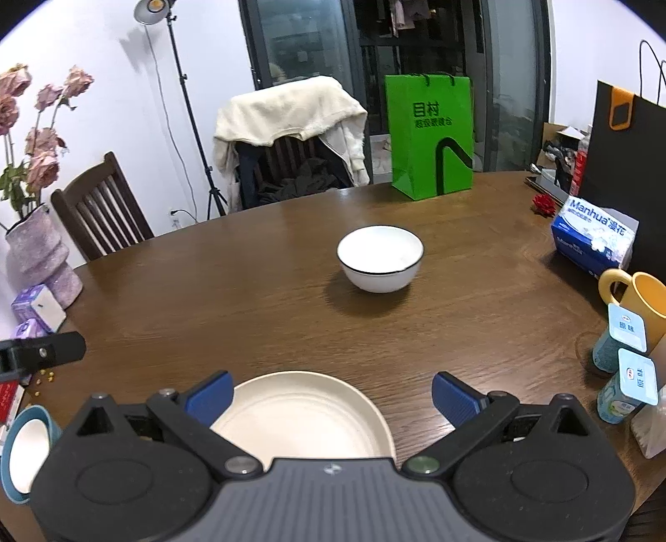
Q1. Which is closer: point (364, 343), point (208, 442)? Answer in a sentence.
A1. Point (208, 442) is closer.

Q2. Distance to point (448, 427) exceeds distance to point (579, 417) by how much? Tell me briefly.
A2. Approximately 21.5cm.

Q3. Determine the distance from point (579, 417) to point (345, 81). Tell me briefly.
A3. Somewhere around 215.9cm.

